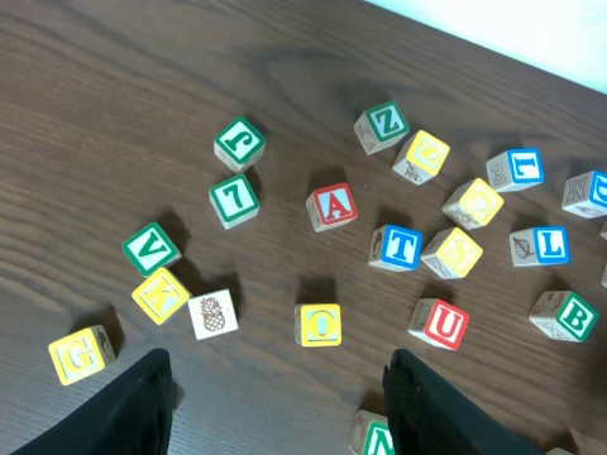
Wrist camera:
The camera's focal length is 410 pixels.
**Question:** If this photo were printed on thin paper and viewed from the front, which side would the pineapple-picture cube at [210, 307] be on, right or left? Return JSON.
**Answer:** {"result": "left"}

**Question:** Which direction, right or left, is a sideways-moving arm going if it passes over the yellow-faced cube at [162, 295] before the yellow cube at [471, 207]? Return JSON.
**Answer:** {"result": "right"}

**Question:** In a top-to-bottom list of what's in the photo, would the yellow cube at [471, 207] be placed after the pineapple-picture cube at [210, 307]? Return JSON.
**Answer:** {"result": "no"}

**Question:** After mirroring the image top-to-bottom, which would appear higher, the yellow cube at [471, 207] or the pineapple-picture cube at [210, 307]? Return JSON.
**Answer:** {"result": "the pineapple-picture cube"}

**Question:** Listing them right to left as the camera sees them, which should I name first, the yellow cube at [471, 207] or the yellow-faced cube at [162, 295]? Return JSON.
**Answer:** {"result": "the yellow cube"}

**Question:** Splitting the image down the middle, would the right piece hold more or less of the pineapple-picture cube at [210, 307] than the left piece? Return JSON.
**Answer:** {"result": "less"}

